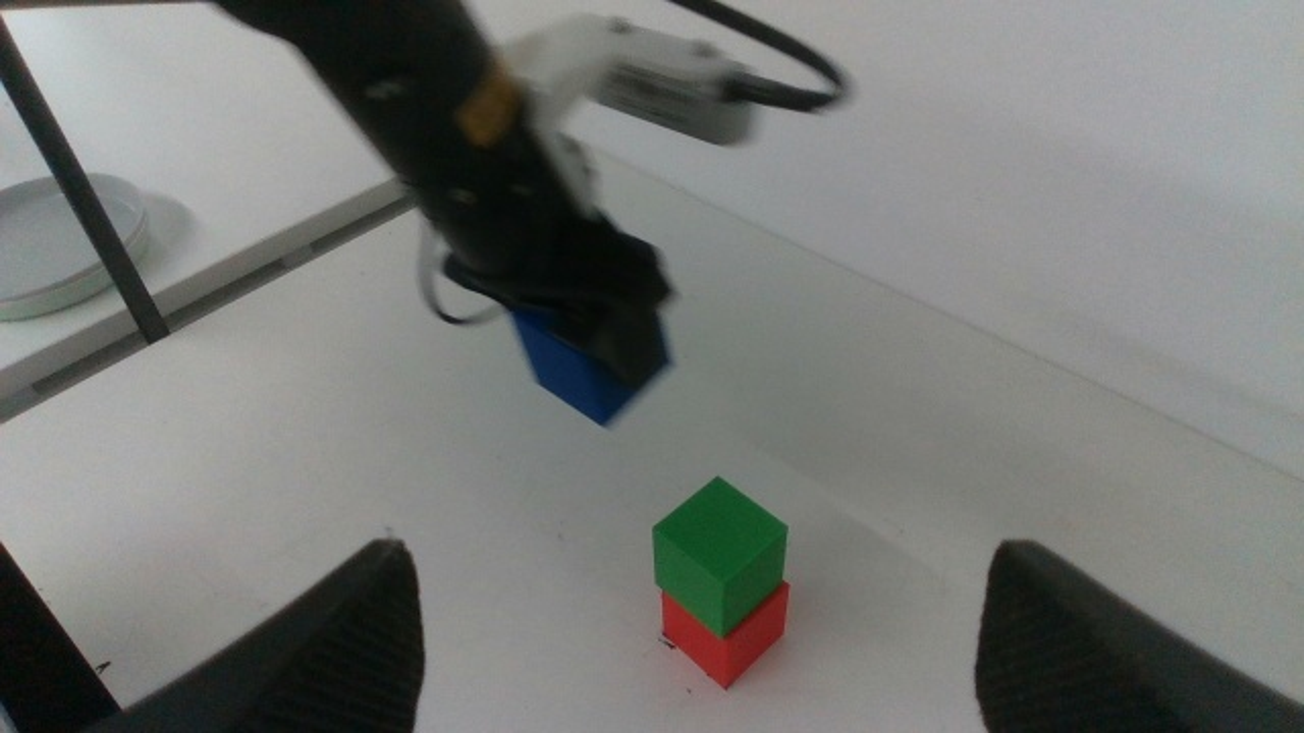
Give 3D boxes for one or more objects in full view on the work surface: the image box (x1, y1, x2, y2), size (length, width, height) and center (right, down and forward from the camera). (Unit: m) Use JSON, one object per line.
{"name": "red cube", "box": [662, 582, 789, 688], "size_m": [0.066, 0.034, 0.051], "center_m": [0.040, 0.150, 0.503]}

